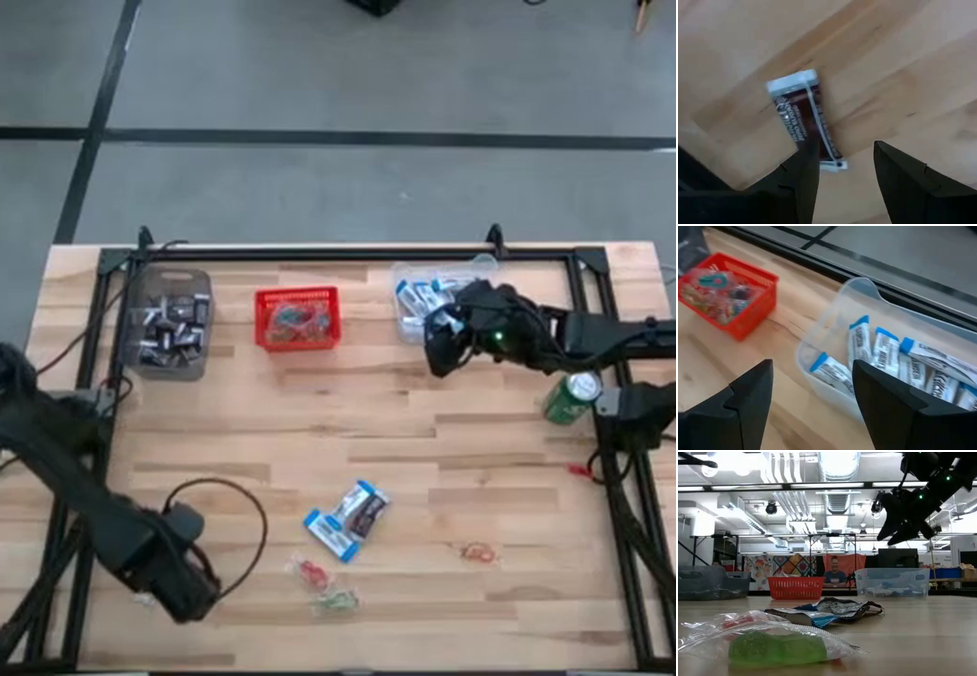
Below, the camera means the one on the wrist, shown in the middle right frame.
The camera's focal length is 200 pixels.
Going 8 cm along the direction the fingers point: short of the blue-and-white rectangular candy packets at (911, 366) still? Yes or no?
Yes

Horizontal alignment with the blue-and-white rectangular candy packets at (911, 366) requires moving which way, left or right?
right

